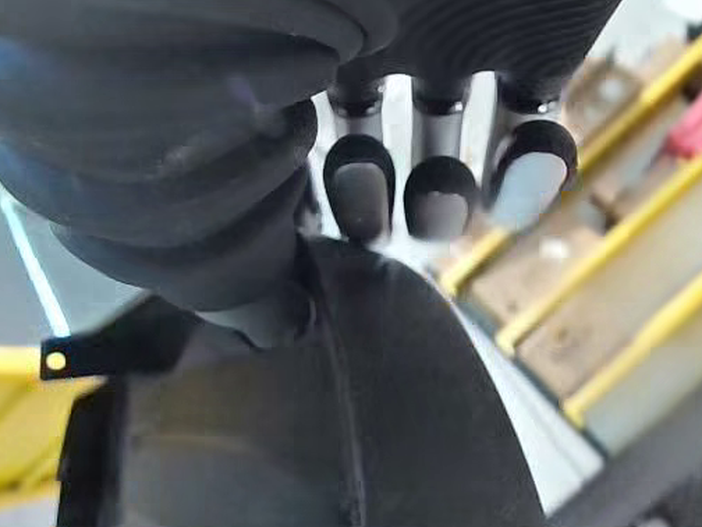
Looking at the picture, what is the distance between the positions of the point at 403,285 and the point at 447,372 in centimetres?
2.4

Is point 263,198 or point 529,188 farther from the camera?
point 529,188

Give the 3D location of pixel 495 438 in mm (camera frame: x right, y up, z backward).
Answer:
(32, -38, -92)

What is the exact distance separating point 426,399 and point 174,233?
62 mm

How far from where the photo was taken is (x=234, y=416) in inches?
3.80

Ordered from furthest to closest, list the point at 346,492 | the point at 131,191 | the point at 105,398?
the point at 105,398, the point at 346,492, the point at 131,191

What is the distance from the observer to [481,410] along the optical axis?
0.311 ft

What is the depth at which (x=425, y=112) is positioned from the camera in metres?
0.114

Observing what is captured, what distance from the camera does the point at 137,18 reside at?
0.145 ft

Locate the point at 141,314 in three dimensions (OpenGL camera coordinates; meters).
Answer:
(-0.059, -0.014, -0.122)

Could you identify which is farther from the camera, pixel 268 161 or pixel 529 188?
pixel 529 188

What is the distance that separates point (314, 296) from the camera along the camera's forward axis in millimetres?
99

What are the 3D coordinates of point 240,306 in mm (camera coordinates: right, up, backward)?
(-22, -8, -86)

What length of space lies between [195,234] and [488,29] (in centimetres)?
6.2

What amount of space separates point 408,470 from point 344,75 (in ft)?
0.280

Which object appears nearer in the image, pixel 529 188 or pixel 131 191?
pixel 131 191

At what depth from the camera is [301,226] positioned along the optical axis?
4.48 inches

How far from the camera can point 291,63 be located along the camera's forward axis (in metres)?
0.055

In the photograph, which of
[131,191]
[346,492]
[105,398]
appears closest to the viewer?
[131,191]

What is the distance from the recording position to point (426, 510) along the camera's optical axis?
0.082 meters

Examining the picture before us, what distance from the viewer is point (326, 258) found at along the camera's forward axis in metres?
0.103

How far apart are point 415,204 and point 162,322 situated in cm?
7.6

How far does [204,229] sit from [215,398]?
5.0cm
